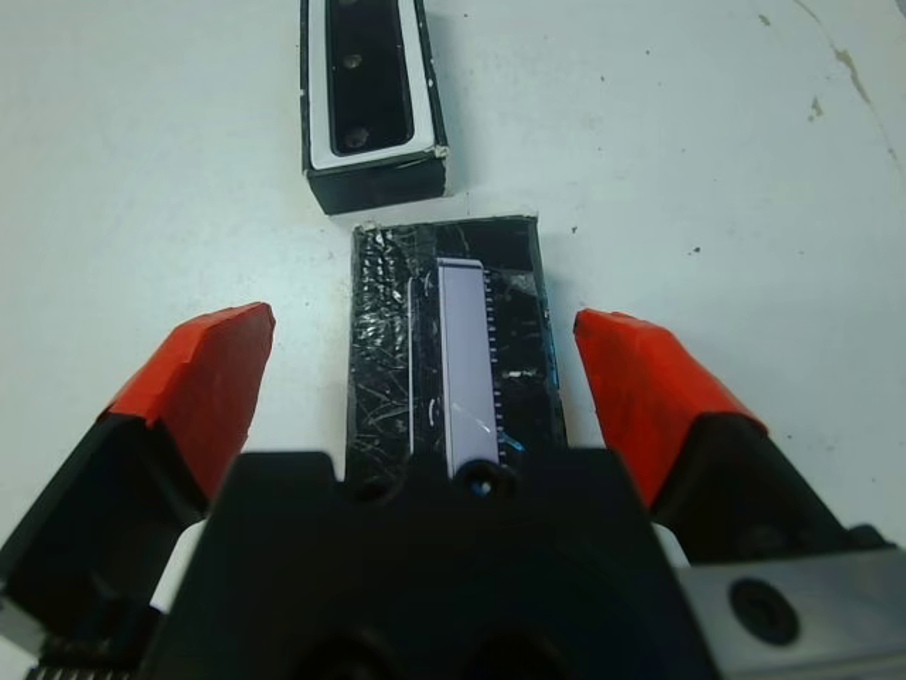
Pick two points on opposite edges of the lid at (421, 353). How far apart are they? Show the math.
Actual size ≈ 5.3 cm
Endpoints: (350, 358), (552, 344)
Apparent size = √((552 − 350)² + (358 − 344)²) = 202 px
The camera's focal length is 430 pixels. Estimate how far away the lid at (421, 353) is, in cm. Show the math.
Depth = focal length × actual size / apparent size = 430 × 5.3 / 202 = 11.3 cm
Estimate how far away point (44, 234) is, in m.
0.18
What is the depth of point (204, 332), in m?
0.09
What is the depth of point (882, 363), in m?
0.12
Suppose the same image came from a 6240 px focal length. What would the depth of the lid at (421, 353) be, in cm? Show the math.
Depth = focal length × actual size / apparent size = 6240 × 5.3 / 202 = 163.7 cm
